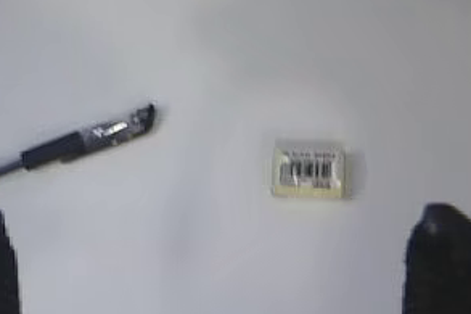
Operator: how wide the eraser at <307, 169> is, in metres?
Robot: 0.034 metres
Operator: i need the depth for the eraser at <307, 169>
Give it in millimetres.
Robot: 353 millimetres
